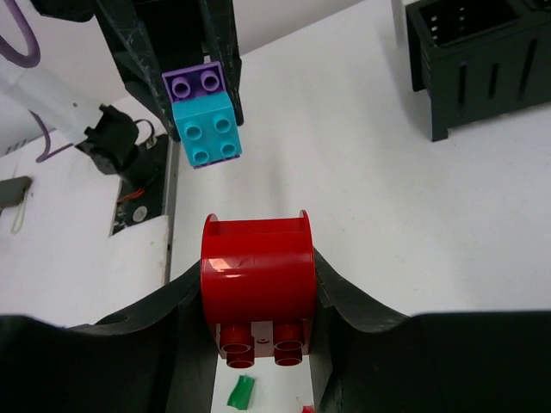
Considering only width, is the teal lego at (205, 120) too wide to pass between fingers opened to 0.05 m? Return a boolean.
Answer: False
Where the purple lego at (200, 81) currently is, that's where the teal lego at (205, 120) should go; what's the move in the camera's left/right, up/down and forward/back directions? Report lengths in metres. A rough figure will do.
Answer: left: 0.00, up: 0.02, forward: 0.01
